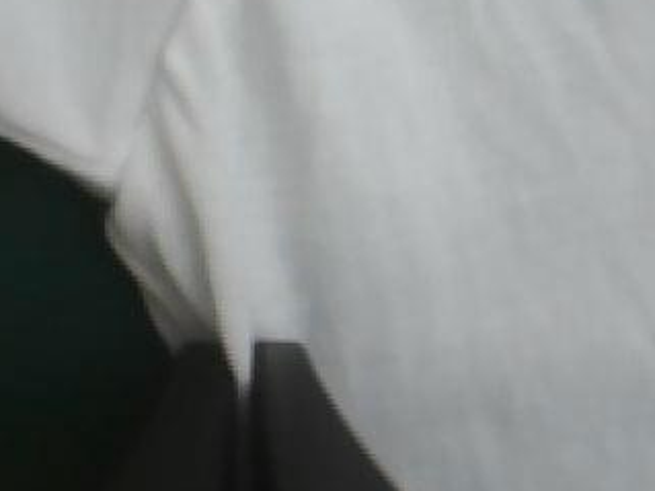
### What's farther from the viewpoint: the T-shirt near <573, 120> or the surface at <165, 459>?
The farther one is the T-shirt near <573, 120>.

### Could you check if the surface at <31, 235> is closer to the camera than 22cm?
yes

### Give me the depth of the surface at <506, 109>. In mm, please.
The camera is 130mm from the surface at <506, 109>.

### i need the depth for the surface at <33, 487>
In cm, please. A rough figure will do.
About 12cm.

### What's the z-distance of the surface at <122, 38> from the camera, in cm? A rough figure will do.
About 12cm.

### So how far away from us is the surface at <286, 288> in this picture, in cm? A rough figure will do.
It's about 13cm away.

